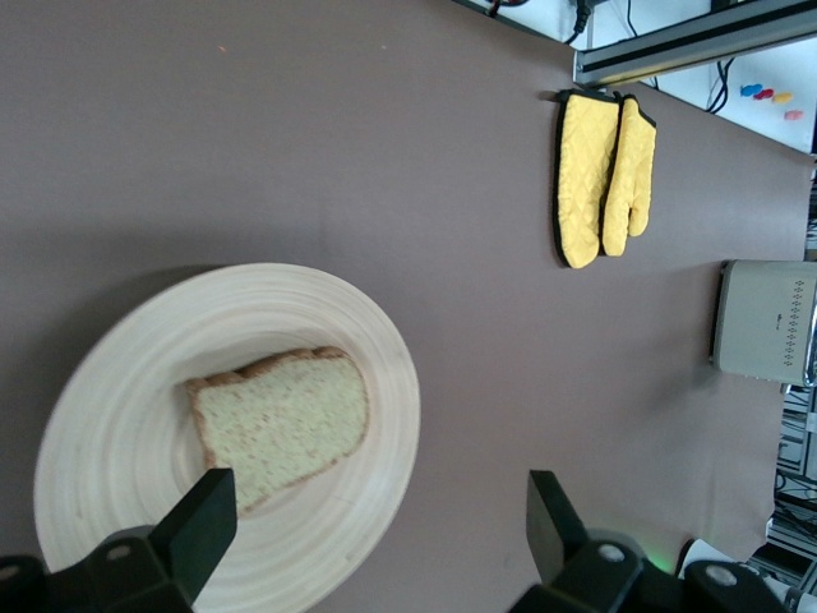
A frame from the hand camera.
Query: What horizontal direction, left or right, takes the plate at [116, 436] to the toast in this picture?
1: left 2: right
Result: 2
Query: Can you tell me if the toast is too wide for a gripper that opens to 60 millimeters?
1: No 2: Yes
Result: 2
